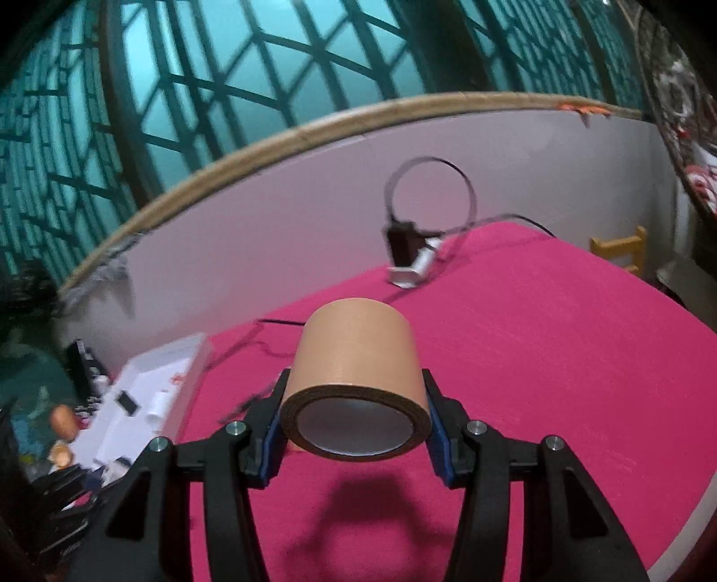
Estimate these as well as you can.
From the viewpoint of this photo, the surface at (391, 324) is 9.8 cm away.
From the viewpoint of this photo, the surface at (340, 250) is 50.7 cm away.
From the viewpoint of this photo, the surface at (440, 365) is 28.5 cm away.
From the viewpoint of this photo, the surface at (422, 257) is 44.4 cm away.
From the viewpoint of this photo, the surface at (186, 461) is 6.1 cm away.
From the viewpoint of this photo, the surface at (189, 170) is 56.6 cm away.
